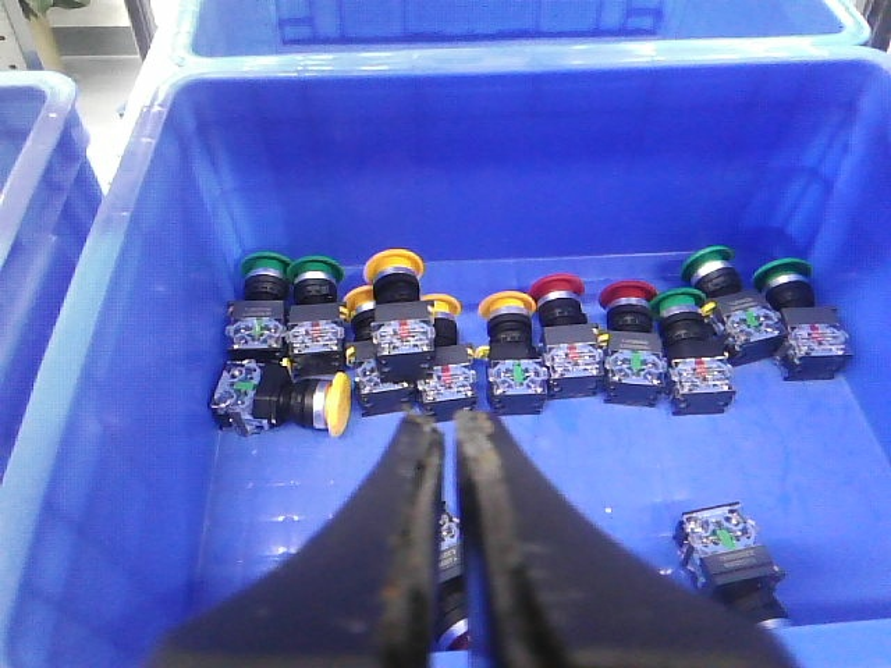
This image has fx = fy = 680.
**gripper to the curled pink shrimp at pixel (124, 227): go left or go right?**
no curled pink shrimp visible

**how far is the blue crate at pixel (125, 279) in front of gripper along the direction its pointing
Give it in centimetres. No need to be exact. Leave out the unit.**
19

